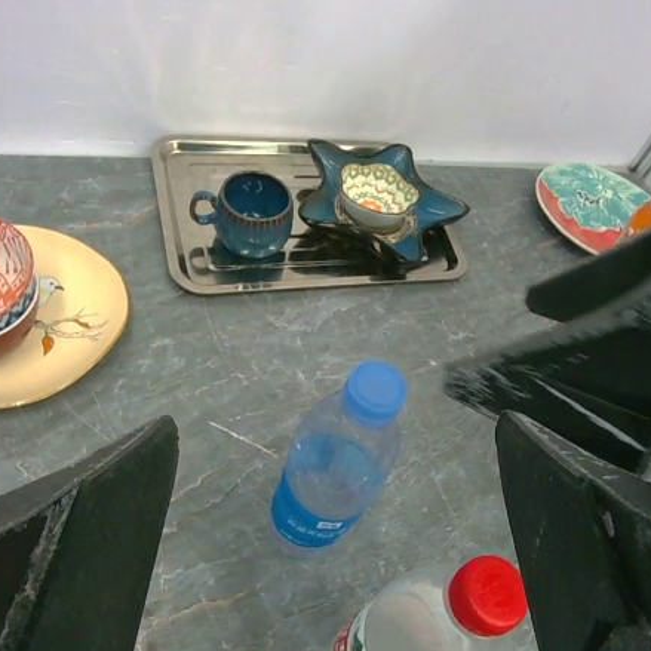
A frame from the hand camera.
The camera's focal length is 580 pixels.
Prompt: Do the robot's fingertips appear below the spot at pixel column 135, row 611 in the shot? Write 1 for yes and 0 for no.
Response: 0

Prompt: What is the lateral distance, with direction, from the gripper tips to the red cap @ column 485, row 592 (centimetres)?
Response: 6 centimetres right

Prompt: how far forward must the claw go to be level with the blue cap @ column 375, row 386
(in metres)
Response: 0.10 metres

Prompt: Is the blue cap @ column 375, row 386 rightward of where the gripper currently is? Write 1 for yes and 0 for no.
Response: 1

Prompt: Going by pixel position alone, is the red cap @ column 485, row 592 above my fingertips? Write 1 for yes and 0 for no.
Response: 0

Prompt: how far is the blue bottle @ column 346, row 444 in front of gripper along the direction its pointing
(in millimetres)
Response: 89 millimetres

